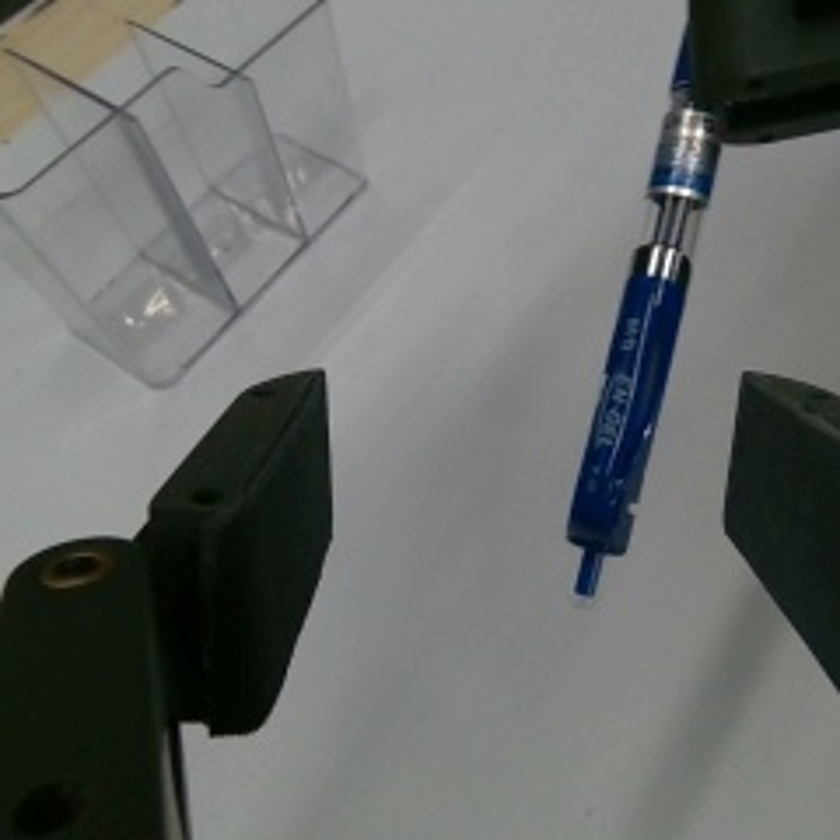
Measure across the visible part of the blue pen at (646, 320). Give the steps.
Actual size: about 1.1 cm
Endpoints: (620, 315), (678, 328)
Apparent size = sqrt((678 - 620)^2 + (328 - 315)^2) = 59 px
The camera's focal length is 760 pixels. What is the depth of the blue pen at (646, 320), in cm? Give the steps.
Distance from the camera = focal length * actual size / apparent size = 760 * 1.1 / 59 = 14.2 cm
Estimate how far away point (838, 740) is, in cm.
22.1
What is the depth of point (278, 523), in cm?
8.4
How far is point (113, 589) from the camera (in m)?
0.068
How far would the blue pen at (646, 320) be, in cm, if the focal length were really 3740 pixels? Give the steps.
Distance from the camera = focal length * actual size / apparent size = 3740 * 1.1 / 59 = 69.7 cm
